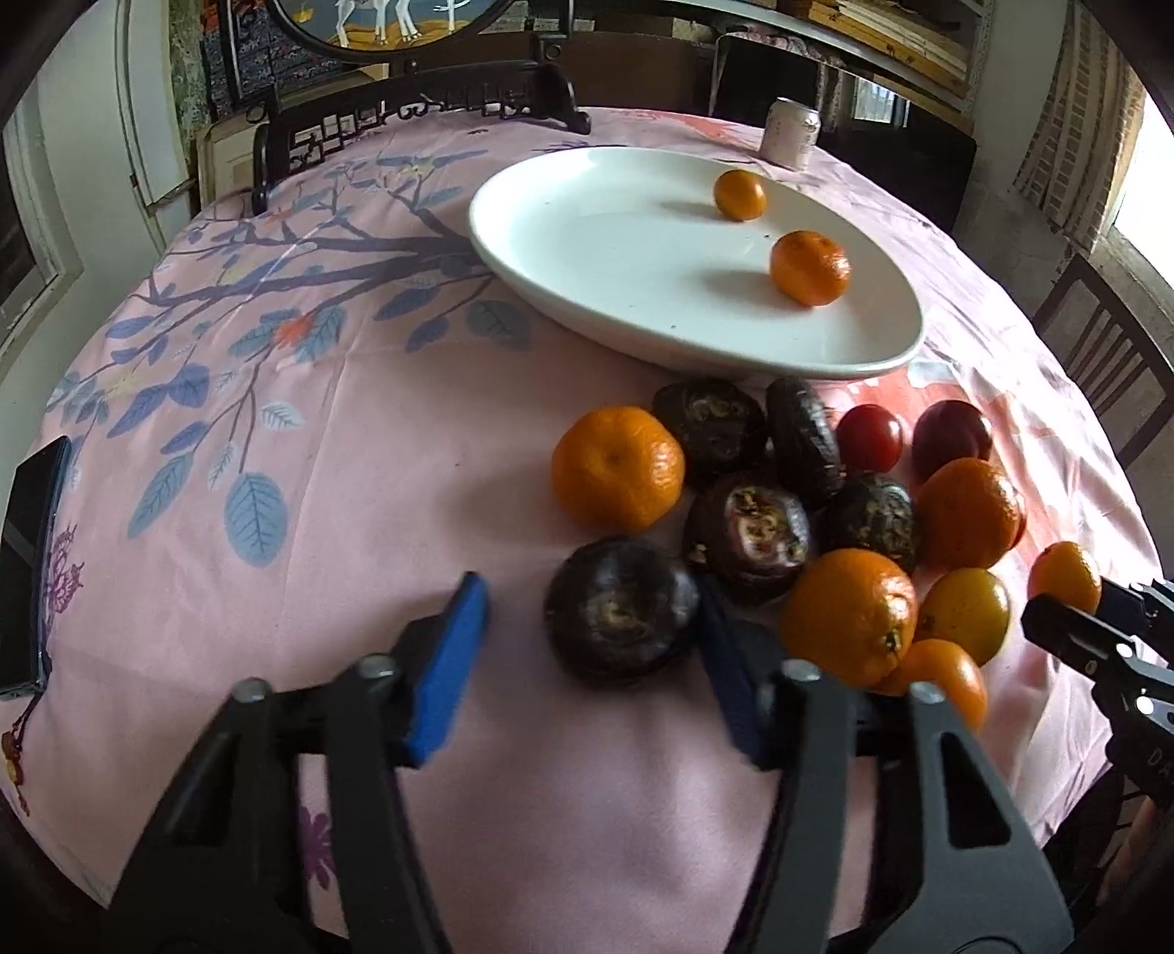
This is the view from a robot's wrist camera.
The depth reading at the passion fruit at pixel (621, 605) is 4 in.
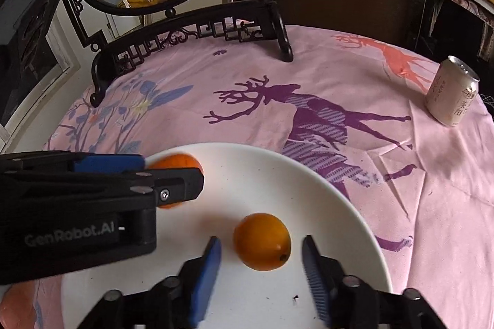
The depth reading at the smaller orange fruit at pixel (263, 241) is 4 in.
